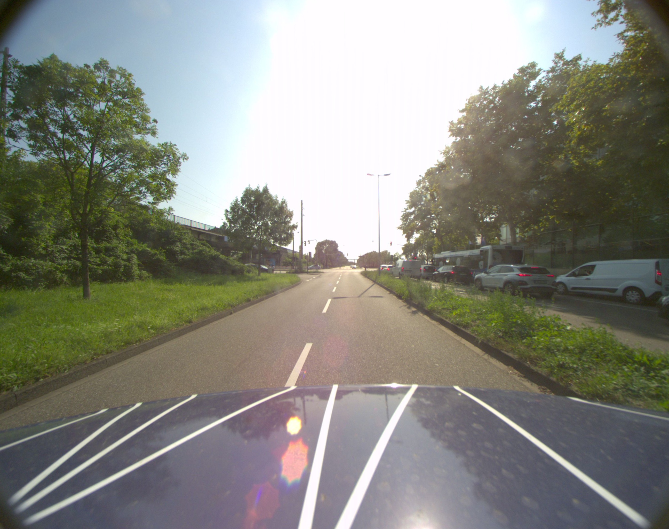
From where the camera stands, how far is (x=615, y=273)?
9902 millimetres

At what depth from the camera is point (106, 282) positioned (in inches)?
417

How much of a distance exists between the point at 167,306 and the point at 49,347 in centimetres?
414

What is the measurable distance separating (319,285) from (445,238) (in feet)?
95.3

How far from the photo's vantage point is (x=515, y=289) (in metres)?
10.8

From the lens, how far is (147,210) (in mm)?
8555

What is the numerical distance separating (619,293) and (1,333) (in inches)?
752

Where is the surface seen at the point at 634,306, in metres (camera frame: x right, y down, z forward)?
(11.59, 1.53, 9.13)

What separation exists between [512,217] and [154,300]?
26210 mm

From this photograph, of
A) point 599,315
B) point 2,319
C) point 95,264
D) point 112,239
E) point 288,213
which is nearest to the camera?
point 2,319

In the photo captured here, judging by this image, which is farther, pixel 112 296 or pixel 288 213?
pixel 288 213

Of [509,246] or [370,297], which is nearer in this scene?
[370,297]

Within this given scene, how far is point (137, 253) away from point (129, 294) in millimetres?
5192

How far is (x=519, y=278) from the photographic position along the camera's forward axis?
35.0ft

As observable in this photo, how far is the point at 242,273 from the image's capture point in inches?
895

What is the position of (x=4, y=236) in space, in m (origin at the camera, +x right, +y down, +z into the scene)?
(-12.36, -1.12, 8.75)

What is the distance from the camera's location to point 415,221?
122 ft

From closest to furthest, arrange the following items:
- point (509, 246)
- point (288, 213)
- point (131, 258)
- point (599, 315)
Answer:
point (599, 315) → point (131, 258) → point (509, 246) → point (288, 213)

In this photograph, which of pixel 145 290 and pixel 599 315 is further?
pixel 145 290

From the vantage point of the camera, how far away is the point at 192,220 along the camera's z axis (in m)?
32.1

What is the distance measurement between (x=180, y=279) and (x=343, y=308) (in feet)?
36.6

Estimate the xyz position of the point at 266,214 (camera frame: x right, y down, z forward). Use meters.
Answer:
(-6.50, -4.93, 22.00)

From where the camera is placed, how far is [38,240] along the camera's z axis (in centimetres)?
896
